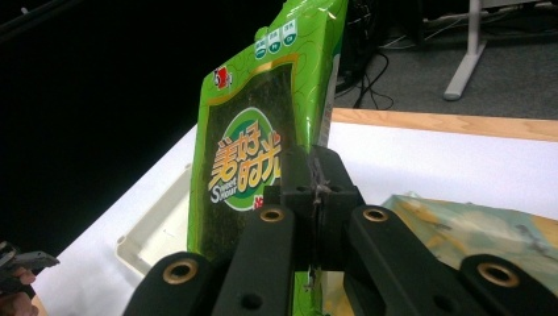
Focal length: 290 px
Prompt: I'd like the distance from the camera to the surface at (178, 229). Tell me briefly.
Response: Maybe 46.8 cm.

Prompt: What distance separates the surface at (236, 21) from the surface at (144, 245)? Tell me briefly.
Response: About 133.1 cm apart.

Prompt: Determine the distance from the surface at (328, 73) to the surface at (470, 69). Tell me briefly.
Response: roughly 161.4 cm

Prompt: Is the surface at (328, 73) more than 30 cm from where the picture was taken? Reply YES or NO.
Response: NO

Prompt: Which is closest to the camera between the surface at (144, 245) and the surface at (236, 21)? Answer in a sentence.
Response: That's the surface at (144, 245).

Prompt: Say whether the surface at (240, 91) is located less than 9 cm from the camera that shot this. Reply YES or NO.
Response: NO

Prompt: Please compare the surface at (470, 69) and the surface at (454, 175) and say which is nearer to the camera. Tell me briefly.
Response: the surface at (454, 175)

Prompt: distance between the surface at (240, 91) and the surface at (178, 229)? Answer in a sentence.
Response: They're about 37.1 cm apart.

